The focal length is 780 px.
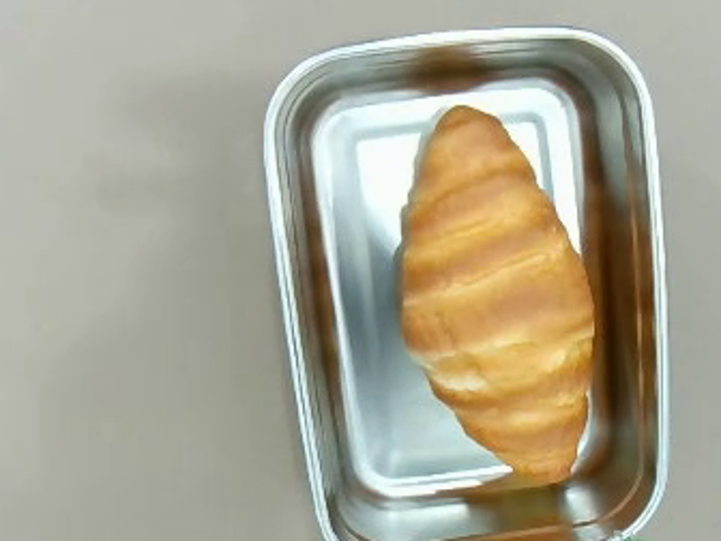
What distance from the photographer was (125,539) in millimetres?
323

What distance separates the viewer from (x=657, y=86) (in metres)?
0.292

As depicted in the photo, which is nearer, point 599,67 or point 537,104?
point 599,67

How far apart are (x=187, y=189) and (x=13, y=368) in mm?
110

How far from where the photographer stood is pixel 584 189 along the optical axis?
29.0cm

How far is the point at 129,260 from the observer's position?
0.305 m

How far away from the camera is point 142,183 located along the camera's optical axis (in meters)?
0.300

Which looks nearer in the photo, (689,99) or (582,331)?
(582,331)

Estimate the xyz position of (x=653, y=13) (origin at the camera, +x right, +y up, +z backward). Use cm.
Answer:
(11.7, 10.5, -28.8)

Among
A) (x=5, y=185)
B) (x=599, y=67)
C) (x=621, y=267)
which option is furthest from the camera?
(x=5, y=185)

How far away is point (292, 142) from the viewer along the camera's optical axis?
265mm

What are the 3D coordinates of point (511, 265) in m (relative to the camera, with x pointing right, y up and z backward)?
(0.051, 0.002, -0.260)

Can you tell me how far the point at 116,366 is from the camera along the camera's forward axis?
311 millimetres

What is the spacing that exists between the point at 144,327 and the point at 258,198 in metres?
0.070

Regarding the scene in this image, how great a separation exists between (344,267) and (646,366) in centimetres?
12.0

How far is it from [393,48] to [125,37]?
120 mm

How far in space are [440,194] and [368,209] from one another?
0.037 meters

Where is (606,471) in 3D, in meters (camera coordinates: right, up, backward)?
(0.099, -0.079, -0.296)

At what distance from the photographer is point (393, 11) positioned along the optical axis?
0.289 metres

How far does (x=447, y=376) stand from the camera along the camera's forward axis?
0.274m

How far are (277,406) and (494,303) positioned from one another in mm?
106

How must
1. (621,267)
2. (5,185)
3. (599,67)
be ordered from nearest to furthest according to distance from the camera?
(599,67), (621,267), (5,185)

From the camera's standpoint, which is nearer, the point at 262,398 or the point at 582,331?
the point at 582,331
